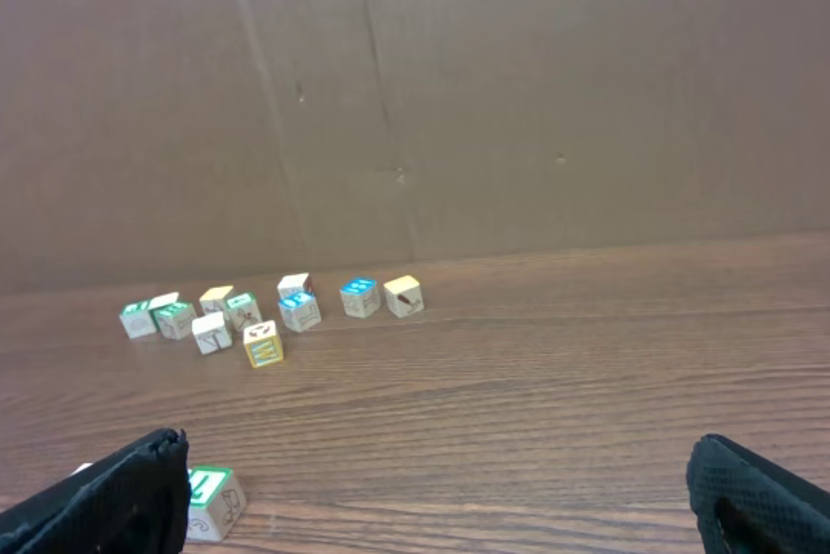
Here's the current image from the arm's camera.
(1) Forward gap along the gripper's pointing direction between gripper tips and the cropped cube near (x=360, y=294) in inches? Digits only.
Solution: 15.8
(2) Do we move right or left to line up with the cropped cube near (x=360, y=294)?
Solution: left
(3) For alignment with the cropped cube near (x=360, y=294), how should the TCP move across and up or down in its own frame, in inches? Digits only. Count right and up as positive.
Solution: (-3.9, -6.6)
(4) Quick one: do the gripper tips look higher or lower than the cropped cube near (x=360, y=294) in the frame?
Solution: lower
